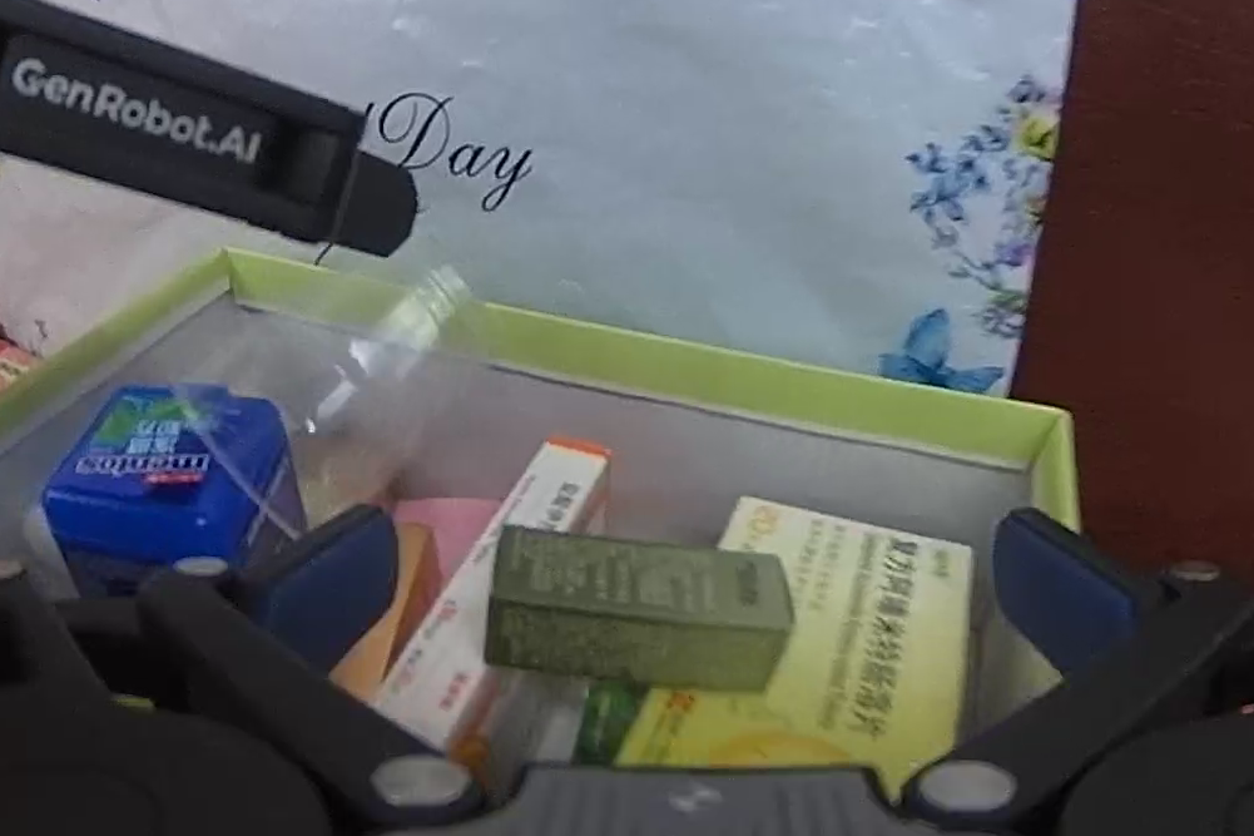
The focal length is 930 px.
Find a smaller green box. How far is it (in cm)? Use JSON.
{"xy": [595, 609], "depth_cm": 17.1}
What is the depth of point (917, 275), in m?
0.270
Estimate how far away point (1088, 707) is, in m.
0.065
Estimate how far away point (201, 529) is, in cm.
18.7
